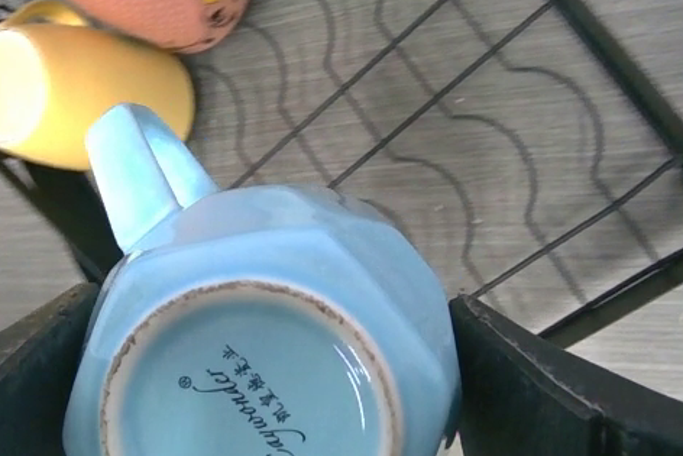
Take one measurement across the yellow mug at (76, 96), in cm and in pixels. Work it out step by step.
True size ≈ 7.5 cm
Edges: (46, 163), (107, 32)
Size in the image = √((107 − 46)² + (163 − 32)²) = 145 px
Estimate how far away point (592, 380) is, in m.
0.090
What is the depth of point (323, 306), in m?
0.093
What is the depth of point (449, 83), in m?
0.310
